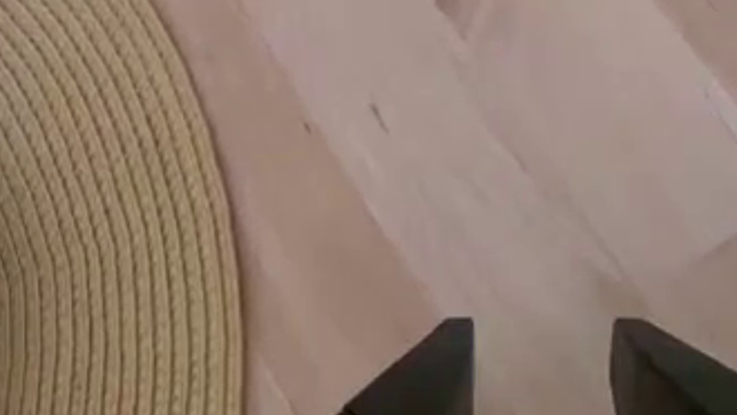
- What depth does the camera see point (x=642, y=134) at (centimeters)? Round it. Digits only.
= 17
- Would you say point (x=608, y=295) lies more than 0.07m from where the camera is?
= Yes
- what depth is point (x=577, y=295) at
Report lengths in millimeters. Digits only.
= 165
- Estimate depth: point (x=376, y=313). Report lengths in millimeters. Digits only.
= 181
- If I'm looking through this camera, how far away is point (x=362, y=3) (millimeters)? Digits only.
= 197
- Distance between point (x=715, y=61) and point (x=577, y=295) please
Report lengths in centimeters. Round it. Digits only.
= 6
